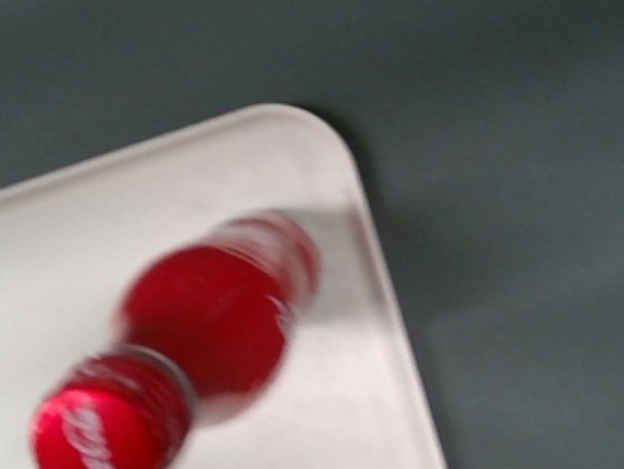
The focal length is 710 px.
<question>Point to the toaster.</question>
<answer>No toaster in view, so I can't say.</answer>
<question>Depth reading at the spot at (285, 453)?</question>
<answer>About 31.7 centimetres.</answer>
<question>how far is it the coke bottle at (200, 346) to the spot at (508, 340)</question>
<answer>Best guess: 17.5 centimetres.</answer>
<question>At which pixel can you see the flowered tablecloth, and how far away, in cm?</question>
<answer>I don't see any flowered tablecloth in this image.</answer>
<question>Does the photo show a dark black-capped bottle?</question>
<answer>no</answer>
